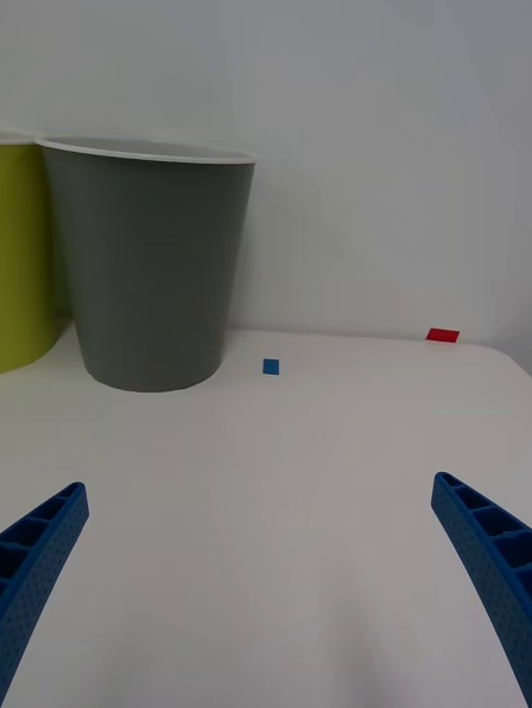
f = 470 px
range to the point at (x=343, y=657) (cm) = 25.6
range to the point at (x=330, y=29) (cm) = 49.5
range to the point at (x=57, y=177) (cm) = 39.1
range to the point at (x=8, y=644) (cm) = 9.0
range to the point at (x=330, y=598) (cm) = 28.9
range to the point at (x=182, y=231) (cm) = 40.4
